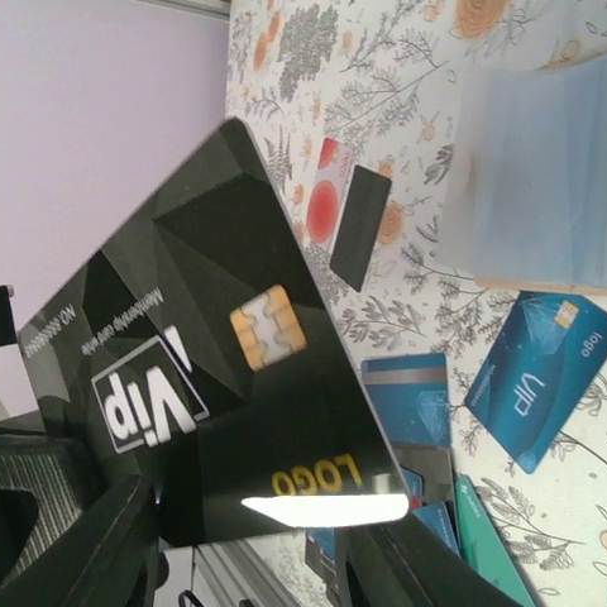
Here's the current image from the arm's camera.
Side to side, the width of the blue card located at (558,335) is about 5.0 cm.
